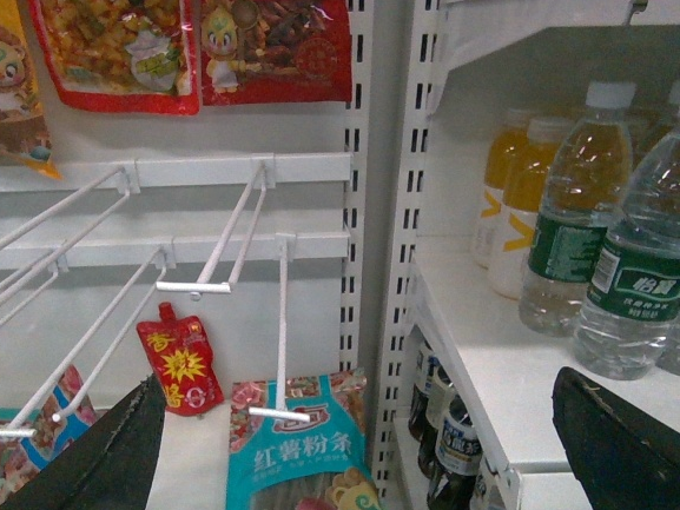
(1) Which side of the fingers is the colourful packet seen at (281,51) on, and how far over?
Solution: Left by 3.6 cm
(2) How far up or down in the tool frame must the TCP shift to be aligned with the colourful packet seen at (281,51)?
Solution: Up by 3.8 cm
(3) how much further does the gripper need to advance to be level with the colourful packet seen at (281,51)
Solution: ~42.0 cm
